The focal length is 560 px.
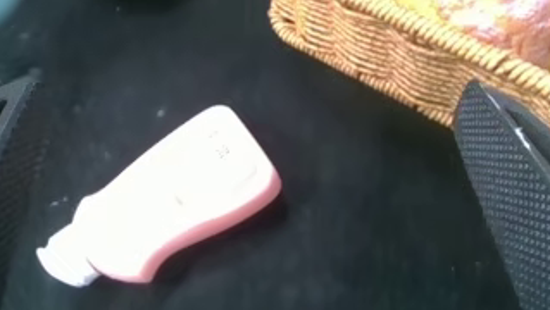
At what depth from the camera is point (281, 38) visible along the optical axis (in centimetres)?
31.0

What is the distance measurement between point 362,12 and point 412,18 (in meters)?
0.023

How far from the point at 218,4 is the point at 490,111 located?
24.3cm

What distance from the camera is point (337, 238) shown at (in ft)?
0.853

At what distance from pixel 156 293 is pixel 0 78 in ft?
0.581

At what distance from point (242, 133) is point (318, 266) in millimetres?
68

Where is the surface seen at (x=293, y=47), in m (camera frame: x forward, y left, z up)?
(0.307, -0.010, 0.059)

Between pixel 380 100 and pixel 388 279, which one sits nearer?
pixel 388 279

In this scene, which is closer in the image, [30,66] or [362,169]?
[362,169]

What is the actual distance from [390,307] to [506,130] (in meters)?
0.154

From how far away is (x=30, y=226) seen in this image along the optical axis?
0.286 metres

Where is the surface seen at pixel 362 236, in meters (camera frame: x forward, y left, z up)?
(0.259, -0.038, -0.036)

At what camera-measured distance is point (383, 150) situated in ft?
0.901

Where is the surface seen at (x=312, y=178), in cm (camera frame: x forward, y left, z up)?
(27.4, -1.7, -1.1)

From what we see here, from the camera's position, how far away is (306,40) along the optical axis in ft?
0.965

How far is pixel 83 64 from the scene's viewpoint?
0.326m

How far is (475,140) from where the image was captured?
12.0 cm

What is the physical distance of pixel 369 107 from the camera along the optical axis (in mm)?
285

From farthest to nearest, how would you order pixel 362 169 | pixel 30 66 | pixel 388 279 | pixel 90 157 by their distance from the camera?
pixel 30 66 > pixel 90 157 > pixel 362 169 > pixel 388 279

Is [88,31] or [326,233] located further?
[88,31]

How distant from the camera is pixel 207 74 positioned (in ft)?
1.011

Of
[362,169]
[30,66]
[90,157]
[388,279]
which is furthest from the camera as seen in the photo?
[30,66]

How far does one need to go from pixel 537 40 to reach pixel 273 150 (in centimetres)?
12.4
